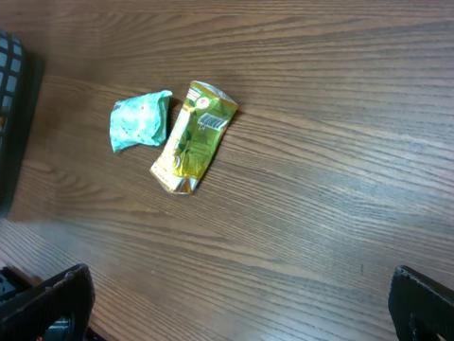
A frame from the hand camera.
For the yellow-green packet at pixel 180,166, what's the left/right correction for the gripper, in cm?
Left: 7.2cm.
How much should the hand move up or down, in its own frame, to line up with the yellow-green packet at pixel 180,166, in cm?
Down: 7.7cm.
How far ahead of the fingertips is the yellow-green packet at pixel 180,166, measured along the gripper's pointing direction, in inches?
Approximately 10.3in.
